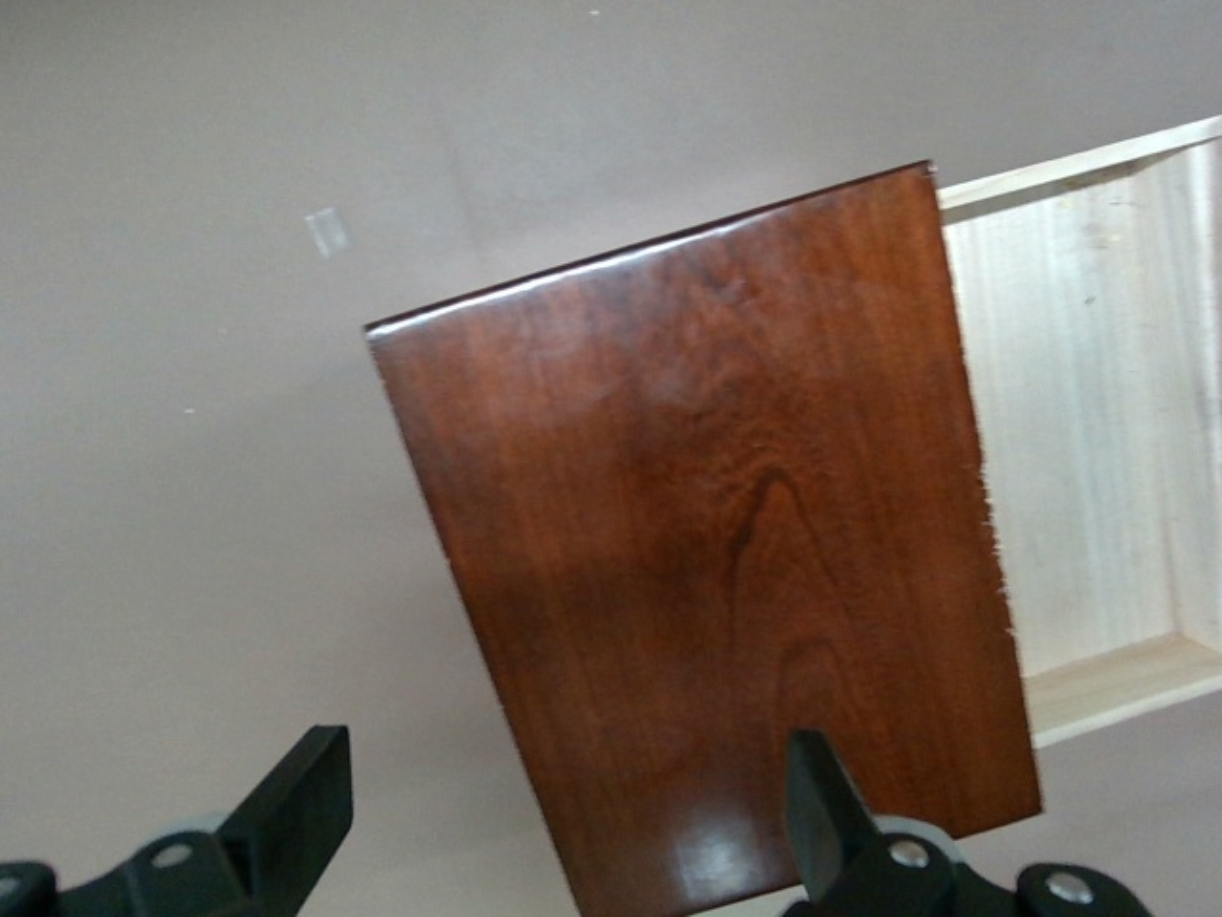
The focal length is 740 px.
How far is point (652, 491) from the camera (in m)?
0.34
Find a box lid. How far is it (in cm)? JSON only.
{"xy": [716, 526], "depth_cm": 34.6}
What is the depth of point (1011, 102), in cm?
50.6
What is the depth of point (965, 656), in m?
0.37
